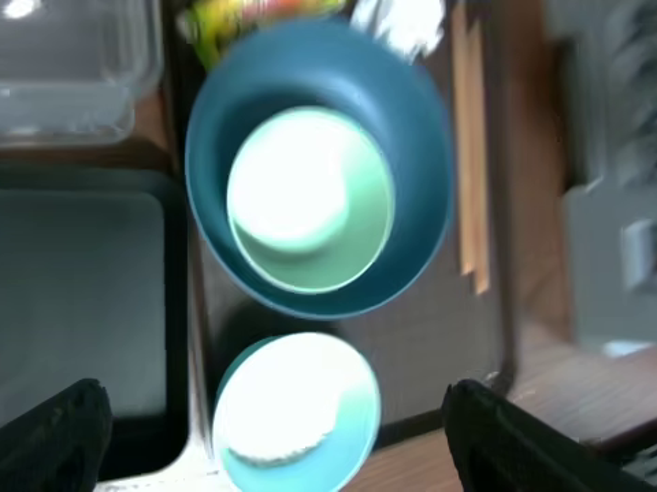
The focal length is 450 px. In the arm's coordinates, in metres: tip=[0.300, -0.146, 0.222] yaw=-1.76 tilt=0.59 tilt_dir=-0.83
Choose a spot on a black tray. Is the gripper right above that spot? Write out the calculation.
Black tray: pixel (6, 260)
Going straight down, the gripper lands at: (151, 297)
Gap right in the picture ≈ -0.087 m
Gap up in the picture ≈ 0.025 m
Picture right, in the arm's axes = (cos(yaw), sin(yaw)) = (cos(-1.76), sin(-1.76)) = (-0.188, -0.982)
Picture up, in the arm's axes = (-sin(yaw), cos(yaw)) = (0.982, -0.188)
Move = gap right × picture right + gap up × picture up = -0.087 × (-0.188, -0.982) + 0.025 × (0.982, -0.188) = (0.041, 0.081) m
New position = tip + move = (0.300, -0.146) + (0.041, 0.081) = (0.341, -0.065) m
Length of the move = √(0.041² + 0.081²) = 0.091 m
Lined up (within 0.02 m)? 0.091 ≥ 0.02, so no
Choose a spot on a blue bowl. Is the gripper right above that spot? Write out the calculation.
Blue bowl: pixel (307, 63)
Going straight down, the gripper lands at: (151, 297)
Gap right in the picture ≈ 0.101 m
Gap up in the picture ≈ 0.166 m
Picture right, in the arm's axes = (cos(yaw), sin(yaw)) = (cos(-1.76), sin(-1.76)) = (-0.188, -0.982)
Picture up, in the arm's axes = (-sin(yaw), cos(yaw)) = (0.982, -0.188)
Move = gap right × picture right + gap up × picture up = 0.101 × (-0.188, -0.982) + 0.166 × (0.982, -0.188) = (0.144, -0.130) m
New position = tip + move = (0.300, -0.146) + (0.144, -0.130) = (0.444, -0.276) m
Length of the move = √(0.144² + (-0.130)²) = 0.194 m
Lined up (within 0.02 m)? 0.194 ≥ 0.02, so no
